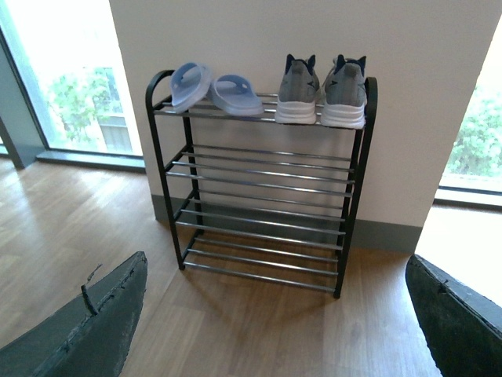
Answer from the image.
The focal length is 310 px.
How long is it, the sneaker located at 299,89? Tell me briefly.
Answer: Physically, the sneaker located at 299,89 is about 5 inches in length.
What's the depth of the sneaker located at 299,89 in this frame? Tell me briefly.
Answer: Measured from the camera, the sneaker located at 299,89 is 24 inches away.
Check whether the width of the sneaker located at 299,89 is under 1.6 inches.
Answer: Nope
